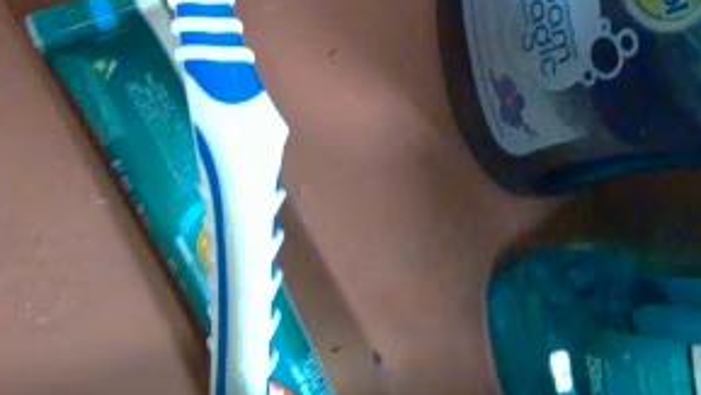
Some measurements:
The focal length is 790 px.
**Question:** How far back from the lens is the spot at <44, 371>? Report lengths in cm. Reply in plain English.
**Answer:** It's roughly 18.1 centimetres from the lens.

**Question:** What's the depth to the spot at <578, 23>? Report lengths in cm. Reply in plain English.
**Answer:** It's roughly 17.1 centimetres from the lens.

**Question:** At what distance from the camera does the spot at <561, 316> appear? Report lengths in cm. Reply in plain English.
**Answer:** The spot at <561, 316> sits about 20.4 centimetres away.

